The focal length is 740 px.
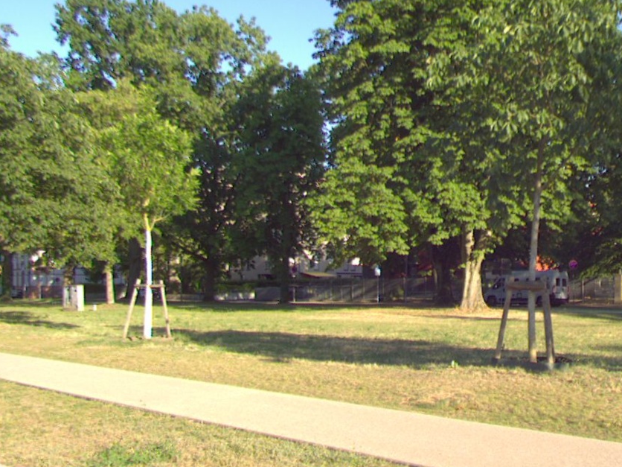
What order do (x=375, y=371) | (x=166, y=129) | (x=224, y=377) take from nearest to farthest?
(x=375, y=371)
(x=224, y=377)
(x=166, y=129)

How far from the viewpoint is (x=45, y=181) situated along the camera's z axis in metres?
25.9

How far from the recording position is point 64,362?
14.5 metres

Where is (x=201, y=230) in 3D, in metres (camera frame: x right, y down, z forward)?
(-7.64, -0.13, 56.74)

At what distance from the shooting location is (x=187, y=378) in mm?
11356

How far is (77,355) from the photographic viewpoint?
51.6 ft

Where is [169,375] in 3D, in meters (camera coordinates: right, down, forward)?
(-2.17, 2.19, 12.28)

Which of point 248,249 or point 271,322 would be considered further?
point 248,249

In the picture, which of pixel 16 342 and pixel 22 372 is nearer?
pixel 22 372

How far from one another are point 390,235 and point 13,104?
12599 millimetres

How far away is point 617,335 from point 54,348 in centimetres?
1272

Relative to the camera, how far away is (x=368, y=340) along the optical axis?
56.0 ft

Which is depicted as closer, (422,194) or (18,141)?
(18,141)

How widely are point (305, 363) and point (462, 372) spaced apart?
120 inches

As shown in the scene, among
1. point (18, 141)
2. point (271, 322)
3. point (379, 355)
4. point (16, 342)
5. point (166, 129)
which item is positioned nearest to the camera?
point (379, 355)

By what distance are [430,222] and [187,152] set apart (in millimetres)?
10720

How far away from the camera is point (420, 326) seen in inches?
872

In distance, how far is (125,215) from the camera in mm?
43161

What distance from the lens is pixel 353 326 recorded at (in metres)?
22.6

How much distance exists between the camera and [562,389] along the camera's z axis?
26.1ft

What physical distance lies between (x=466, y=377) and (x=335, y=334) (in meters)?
10.8

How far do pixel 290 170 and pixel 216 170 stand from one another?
24.7 ft

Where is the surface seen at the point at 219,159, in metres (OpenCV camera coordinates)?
(-5.90, -4.84, 52.72)
